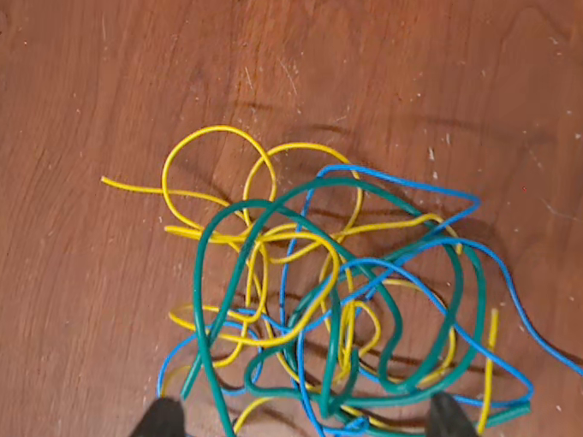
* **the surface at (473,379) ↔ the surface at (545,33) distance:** 13 centimetres.
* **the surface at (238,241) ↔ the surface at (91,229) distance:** 8 centimetres.
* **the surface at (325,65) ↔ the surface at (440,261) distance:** 9 centimetres.
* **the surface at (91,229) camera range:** 28 centimetres.
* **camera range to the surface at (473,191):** 23 centimetres.
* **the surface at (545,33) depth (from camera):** 22 centimetres.
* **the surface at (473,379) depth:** 23 centimetres.
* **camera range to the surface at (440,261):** 23 centimetres.
